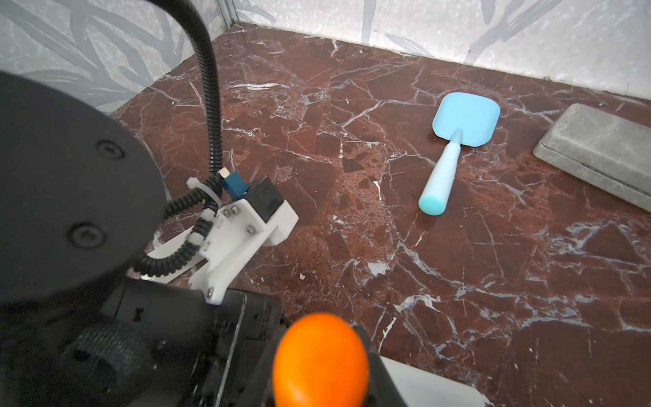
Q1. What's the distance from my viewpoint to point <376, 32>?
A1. 0.463 m.

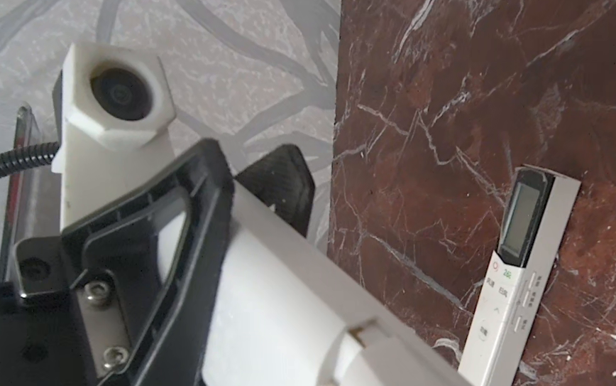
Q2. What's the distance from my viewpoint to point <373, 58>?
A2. 0.560 m.

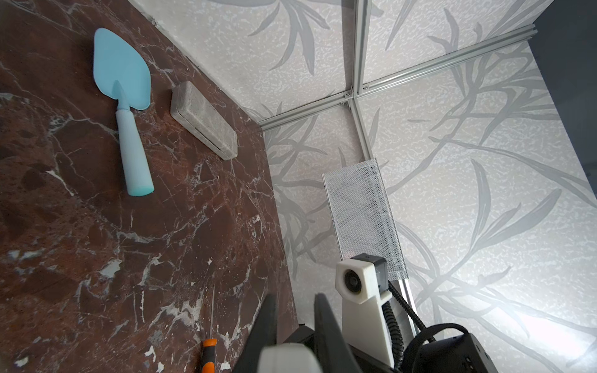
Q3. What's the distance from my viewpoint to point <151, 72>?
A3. 0.337 m.

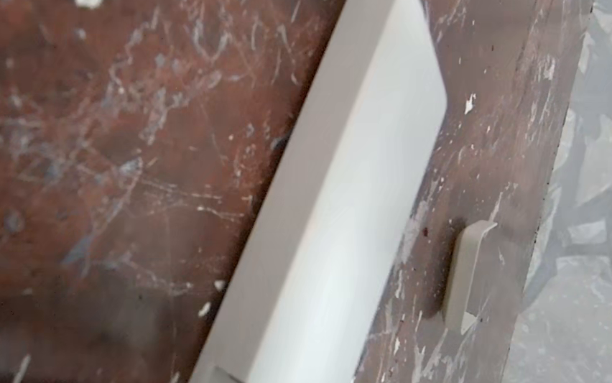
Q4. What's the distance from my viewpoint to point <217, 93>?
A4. 0.092 m.

